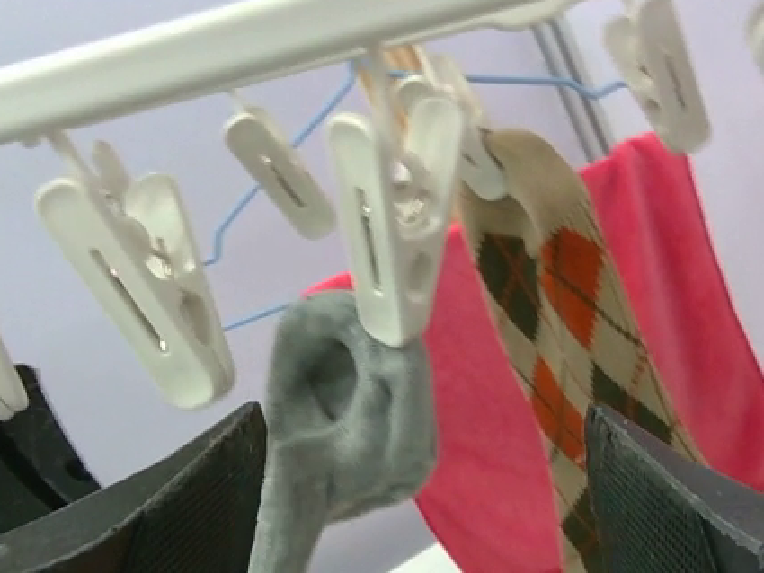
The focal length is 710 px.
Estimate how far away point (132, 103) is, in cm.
13.3
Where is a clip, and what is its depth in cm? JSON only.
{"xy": [123, 232], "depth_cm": 14.1}
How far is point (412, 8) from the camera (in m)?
0.12
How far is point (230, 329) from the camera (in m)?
0.77
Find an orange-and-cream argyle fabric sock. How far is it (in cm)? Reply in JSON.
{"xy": [558, 304], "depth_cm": 23.6}
